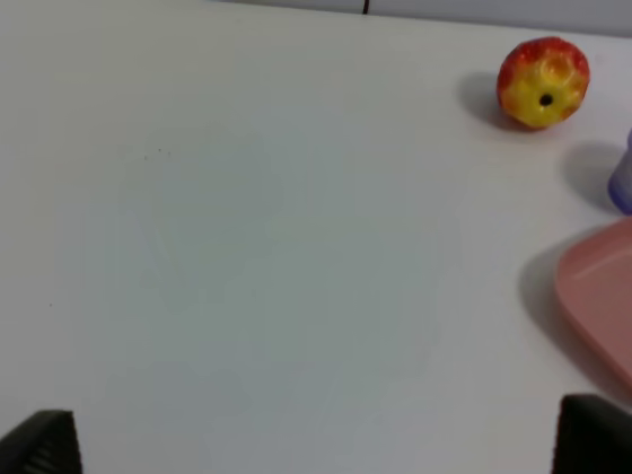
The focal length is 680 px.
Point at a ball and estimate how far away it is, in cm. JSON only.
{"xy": [542, 82], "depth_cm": 48.9}
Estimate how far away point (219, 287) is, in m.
0.431
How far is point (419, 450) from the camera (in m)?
0.373
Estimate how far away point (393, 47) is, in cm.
61.1
